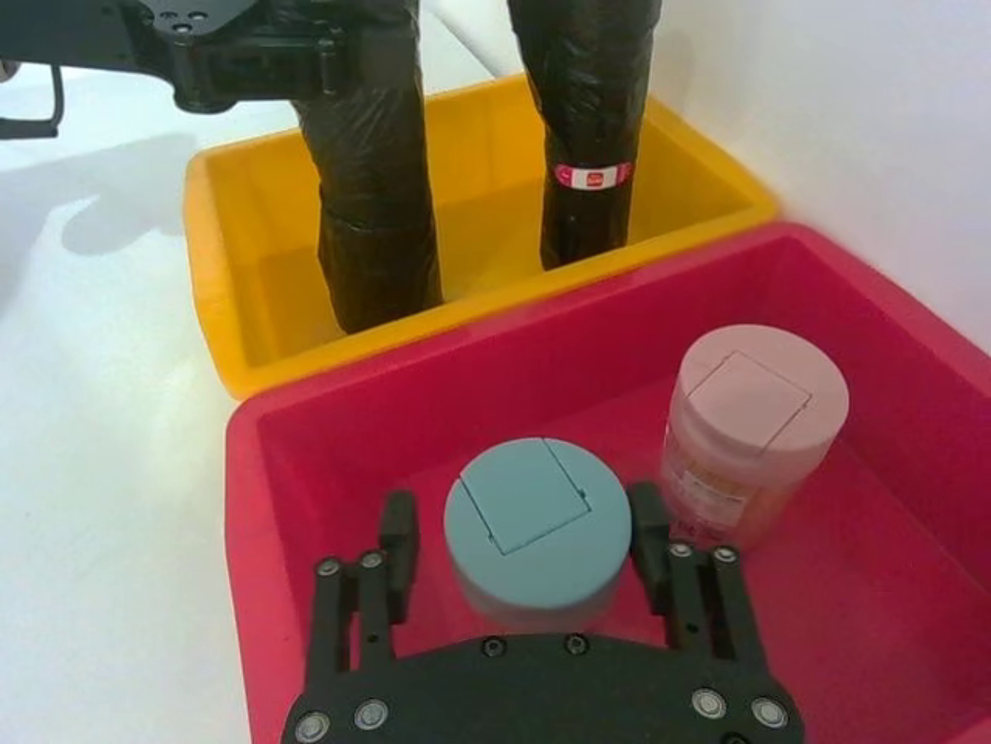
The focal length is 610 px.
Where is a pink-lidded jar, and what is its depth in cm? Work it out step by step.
Pixel: (754, 411)
Edge pixels: (670, 411), (824, 456)
Size in pixels = √((824 − 670)² + (456 − 411)²) = 160 px
Real size ≈ 4.6 cm
Distance from the camera = focal length × real size ÷ size in pixels = 610 × 4.6 ÷ 160 = 17.5 cm
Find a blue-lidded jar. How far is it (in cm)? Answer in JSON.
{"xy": [533, 504], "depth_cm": 16.2}
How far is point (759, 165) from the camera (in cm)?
27.9
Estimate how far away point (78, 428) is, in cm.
29.8
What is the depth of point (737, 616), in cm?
13.1
